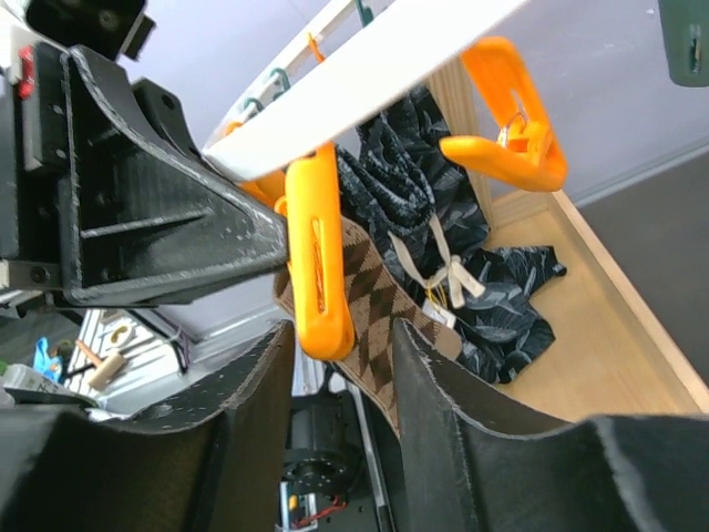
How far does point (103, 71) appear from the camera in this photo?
6.40 inches

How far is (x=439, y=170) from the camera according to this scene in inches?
19.45

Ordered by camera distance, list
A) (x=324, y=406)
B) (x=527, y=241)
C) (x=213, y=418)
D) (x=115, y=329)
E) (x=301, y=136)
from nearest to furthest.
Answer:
(x=213, y=418) → (x=301, y=136) → (x=324, y=406) → (x=527, y=241) → (x=115, y=329)

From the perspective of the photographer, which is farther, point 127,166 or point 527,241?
point 527,241

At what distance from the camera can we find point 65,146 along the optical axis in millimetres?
157

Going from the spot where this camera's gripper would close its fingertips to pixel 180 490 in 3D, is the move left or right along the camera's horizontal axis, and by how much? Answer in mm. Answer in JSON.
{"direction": "left", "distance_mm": 18}

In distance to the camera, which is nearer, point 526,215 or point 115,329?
point 526,215

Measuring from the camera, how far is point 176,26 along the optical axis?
0.442 metres

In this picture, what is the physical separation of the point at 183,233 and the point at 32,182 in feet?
0.195

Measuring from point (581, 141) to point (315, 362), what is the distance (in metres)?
0.495

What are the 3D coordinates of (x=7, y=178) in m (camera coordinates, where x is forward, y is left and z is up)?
(0.153, 0.124, 0.032)

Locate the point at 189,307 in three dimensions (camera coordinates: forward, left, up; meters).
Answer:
(0.721, 0.274, -0.063)

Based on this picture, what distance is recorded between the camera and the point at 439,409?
7.7 centimetres

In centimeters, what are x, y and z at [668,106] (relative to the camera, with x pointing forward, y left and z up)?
(58.8, -43.0, 22.3)

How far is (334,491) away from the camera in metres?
0.472

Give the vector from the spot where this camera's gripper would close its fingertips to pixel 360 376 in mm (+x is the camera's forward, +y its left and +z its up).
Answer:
(119, -8, -45)

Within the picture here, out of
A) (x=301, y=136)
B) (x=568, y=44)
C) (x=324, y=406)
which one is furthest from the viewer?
(x=568, y=44)

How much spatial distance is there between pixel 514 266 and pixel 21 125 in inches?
20.30

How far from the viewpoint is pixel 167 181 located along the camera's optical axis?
15.7cm

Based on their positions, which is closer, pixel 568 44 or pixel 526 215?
pixel 568 44

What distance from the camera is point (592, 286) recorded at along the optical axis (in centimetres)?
53.0

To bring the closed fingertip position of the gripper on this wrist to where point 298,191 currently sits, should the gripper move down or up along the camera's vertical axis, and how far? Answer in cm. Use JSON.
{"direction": "up", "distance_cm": 4.4}

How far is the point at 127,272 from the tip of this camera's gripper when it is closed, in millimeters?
85

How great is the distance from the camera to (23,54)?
0.157 m

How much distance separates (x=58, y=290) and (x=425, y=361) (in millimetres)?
137

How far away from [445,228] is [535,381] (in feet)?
0.679

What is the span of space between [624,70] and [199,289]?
24.14 inches
